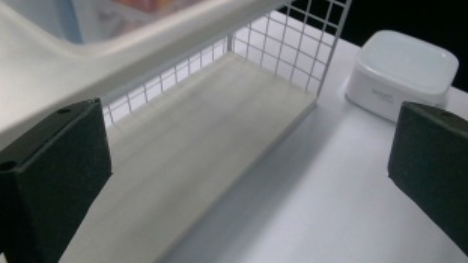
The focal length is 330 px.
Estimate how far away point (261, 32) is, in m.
0.552
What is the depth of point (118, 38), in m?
0.151
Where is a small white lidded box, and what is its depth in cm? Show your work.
Location: (401, 74)
Edges: (355, 62), (445, 95)
Span in pixels = sqrt((445 - 355)^2 + (95 - 62)^2) = 96 px
Real span ≈ 11.0 cm
Depth = focal length * real span / span in pixels = 330 * 11.0 / 96 = 37.8 cm
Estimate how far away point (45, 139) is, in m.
0.072
